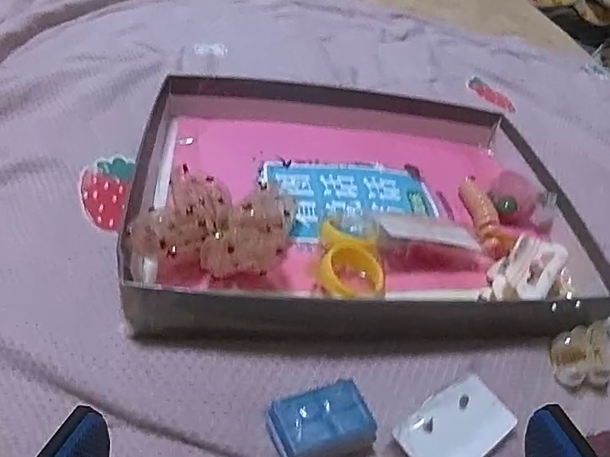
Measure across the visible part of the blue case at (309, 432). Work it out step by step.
Physical span ≈ 4.6 cm
Edges: (274, 446), (369, 409)
Span in pixels = √((369 − 274)² + (446 − 409)²) = 102 px
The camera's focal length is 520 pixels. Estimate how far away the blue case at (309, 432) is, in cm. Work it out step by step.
Depth = focal length × physical span ÷ span in pixels = 520 × 4.6 ÷ 102 = 23.5 cm
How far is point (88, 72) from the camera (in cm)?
40.0
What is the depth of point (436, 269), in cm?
32.7
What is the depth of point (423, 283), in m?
0.316
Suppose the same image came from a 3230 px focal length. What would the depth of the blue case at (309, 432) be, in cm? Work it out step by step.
Depth = focal length × physical span ÷ span in pixels = 3230 × 4.6 ÷ 102 = 145.7 cm
